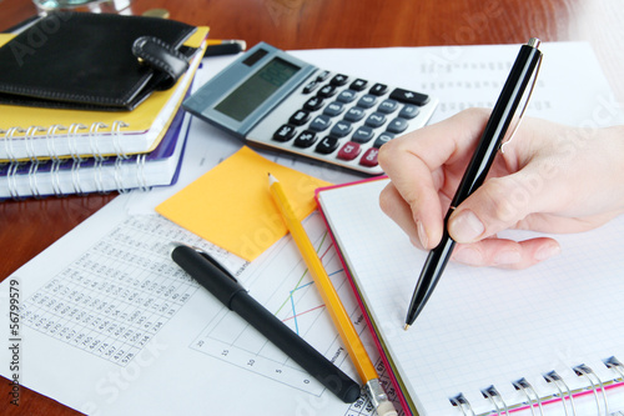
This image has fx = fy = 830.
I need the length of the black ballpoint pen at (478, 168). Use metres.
0.13
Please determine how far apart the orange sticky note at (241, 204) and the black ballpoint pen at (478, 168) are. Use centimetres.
13
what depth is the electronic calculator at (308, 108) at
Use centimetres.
49
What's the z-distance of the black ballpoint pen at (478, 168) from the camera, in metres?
0.36
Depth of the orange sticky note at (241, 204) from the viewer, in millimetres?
437
